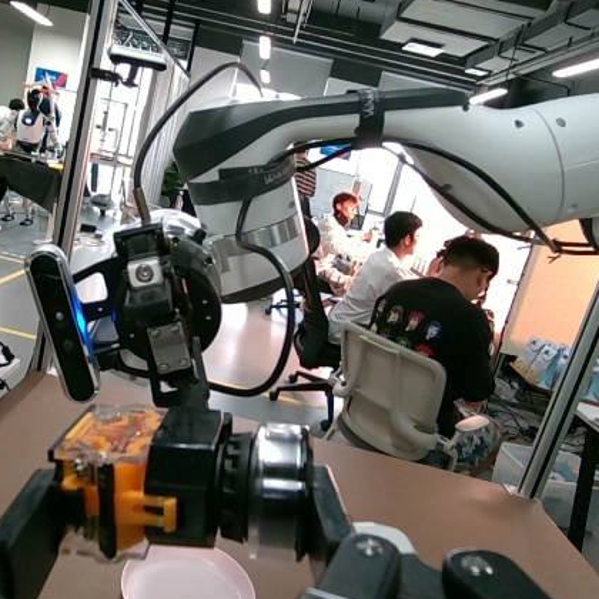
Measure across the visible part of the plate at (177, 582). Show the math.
True size ≈ 18.3 cm
Edge pixels: (121, 581), (250, 581)
Size in pixels = 250 - 121 = 129 px
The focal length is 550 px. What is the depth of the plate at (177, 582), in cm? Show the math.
Distance = focal length · true size / size in pixels = 550 · 18.3 / 129 = 78.0 cm
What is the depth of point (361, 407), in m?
2.127
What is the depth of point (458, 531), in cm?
107.5
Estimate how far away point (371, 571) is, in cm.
10.3
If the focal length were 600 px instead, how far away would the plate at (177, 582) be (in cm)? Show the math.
Distance = focal length · true size / size in pixels = 600 · 18.3 / 129 = 85.1 cm
